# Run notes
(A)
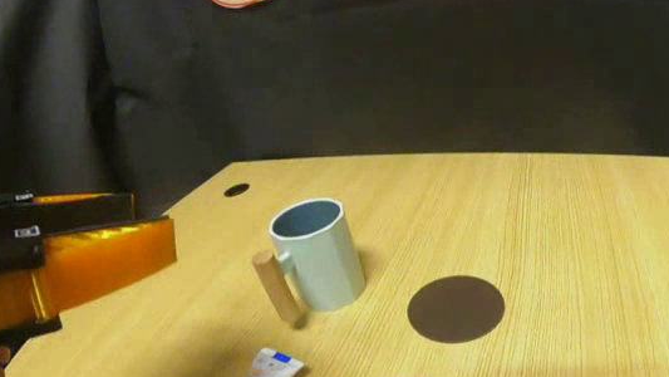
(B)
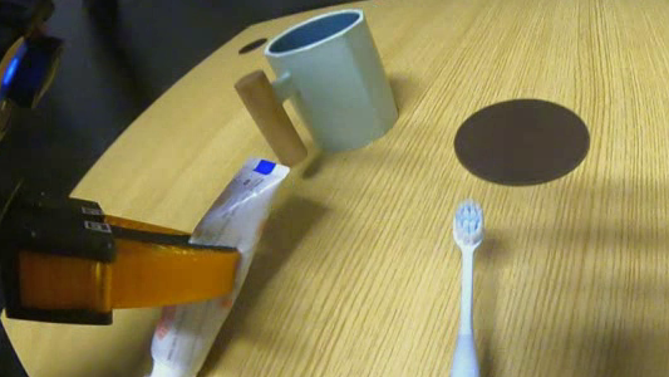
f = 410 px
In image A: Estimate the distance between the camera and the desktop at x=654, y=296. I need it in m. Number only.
0.282

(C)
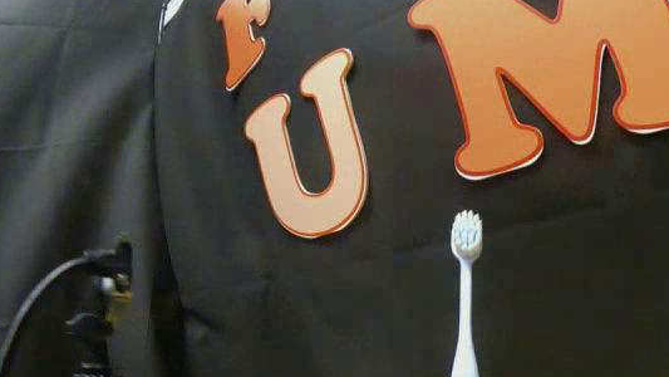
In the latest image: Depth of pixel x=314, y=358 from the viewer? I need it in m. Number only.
0.732

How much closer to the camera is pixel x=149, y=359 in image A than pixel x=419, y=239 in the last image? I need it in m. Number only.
0.154

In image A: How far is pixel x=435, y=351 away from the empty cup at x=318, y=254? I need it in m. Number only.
0.148

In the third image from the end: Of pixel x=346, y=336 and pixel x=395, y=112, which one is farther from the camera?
pixel x=395, y=112

